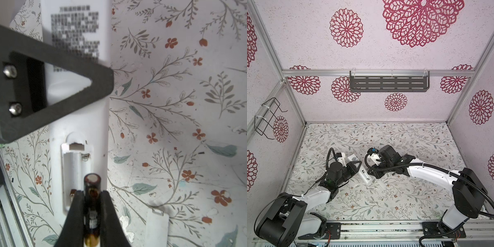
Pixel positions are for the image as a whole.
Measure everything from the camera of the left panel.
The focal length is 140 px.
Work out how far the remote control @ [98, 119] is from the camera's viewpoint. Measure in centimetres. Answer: around 9.9 centimetres
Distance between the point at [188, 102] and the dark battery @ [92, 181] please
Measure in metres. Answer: around 0.171 metres
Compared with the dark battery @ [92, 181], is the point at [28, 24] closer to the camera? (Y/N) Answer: N
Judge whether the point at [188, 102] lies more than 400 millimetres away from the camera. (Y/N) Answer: N
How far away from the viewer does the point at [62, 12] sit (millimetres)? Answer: around 81 millimetres
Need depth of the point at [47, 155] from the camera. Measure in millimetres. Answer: around 238 millimetres
